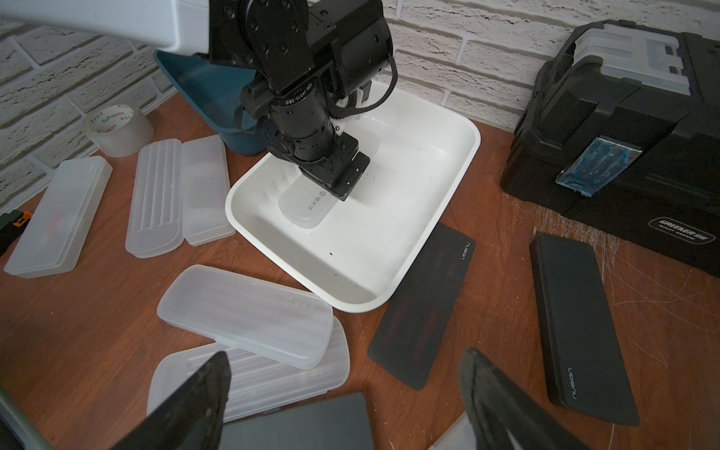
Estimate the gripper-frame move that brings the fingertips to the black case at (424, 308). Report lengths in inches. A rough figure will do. 4 in right, 6 in down, 7 in forward
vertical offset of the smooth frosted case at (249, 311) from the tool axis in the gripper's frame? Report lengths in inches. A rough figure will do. 6 in down
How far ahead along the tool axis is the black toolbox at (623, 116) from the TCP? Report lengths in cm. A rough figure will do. 23 cm
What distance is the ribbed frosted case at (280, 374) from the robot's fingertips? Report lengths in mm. 230 mm
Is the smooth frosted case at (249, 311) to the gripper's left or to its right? Left
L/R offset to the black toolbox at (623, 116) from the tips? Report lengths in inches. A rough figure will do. 12 in right
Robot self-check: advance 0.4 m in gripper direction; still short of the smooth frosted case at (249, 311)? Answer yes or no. No
